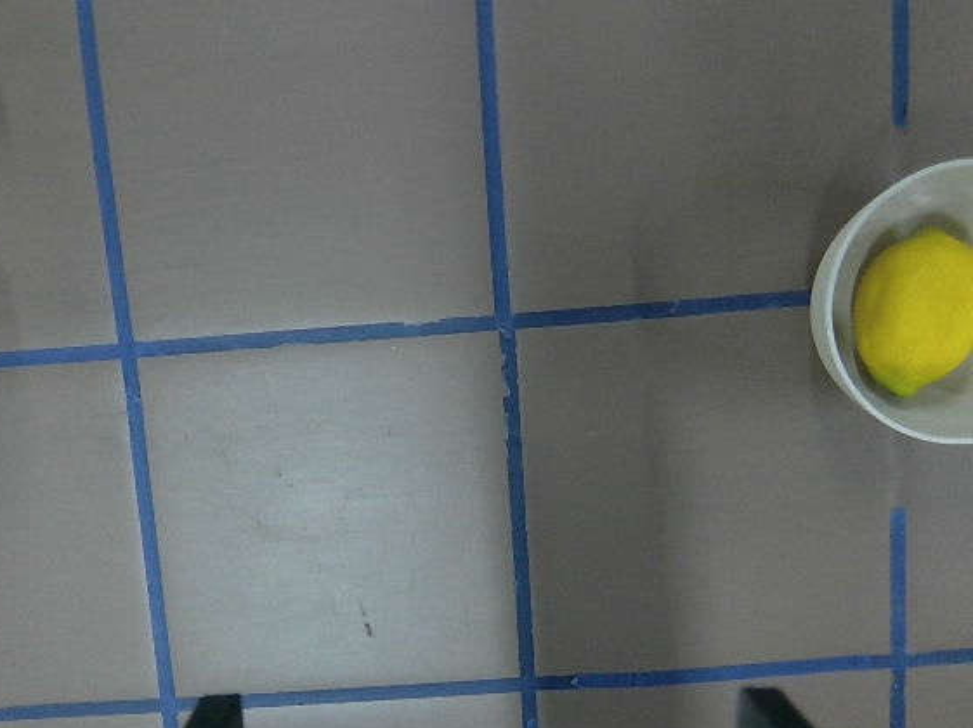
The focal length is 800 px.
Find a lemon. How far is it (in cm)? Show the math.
Position in the image: (913, 302)
Edges: (913, 236), (913, 394)
Span in the image = 394 − 236 = 158 px
Physical span ≈ 8.9 cm
Depth = focal length × physical span ÷ span in the image = 800 × 8.9 ÷ 158 = 45.1 cm
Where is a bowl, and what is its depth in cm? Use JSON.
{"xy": [935, 195], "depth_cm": 46.3}
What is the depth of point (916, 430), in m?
0.44
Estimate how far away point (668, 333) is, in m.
0.50
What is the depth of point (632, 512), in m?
0.52
